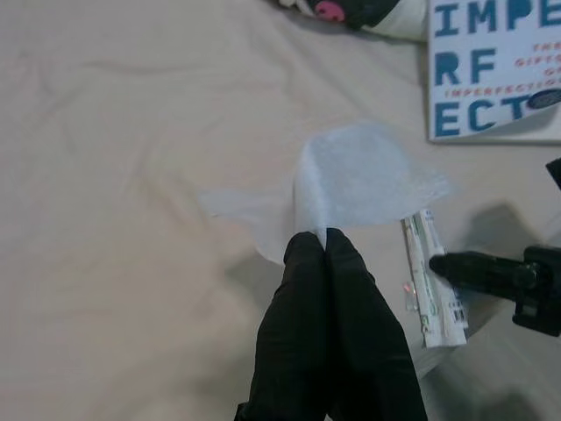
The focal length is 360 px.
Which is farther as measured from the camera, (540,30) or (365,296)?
(540,30)

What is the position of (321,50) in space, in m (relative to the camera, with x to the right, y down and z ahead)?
(0.051, -0.206, 0.466)

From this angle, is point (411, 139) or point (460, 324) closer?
point (460, 324)

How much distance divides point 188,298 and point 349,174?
9.52 inches

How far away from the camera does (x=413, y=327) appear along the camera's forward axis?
0.299 metres

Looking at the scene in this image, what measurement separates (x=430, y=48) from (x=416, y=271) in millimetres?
254

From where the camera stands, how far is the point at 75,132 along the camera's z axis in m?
0.434

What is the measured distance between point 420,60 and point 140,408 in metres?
0.469

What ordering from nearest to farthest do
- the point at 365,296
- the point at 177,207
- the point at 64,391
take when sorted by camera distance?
the point at 365,296, the point at 64,391, the point at 177,207

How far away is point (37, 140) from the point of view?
0.430m

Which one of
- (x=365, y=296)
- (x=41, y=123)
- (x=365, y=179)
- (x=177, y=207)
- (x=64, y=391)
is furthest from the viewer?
(x=41, y=123)

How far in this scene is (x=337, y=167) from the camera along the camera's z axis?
118 millimetres

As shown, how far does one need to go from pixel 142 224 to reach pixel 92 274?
0.211 ft

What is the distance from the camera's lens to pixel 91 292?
0.328 m

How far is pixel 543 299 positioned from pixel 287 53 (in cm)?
39.0

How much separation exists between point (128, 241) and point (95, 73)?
278mm

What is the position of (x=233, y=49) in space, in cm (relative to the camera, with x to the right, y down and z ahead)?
(-6.5, -21.6, 48.4)

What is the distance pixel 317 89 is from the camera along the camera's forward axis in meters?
0.434

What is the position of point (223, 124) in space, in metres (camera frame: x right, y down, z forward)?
(-0.069, -0.100, 0.422)

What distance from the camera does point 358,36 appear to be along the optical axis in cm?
47.2

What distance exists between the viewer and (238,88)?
17.64 inches

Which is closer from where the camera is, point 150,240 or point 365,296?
point 365,296

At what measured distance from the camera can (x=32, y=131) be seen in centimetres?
43.9
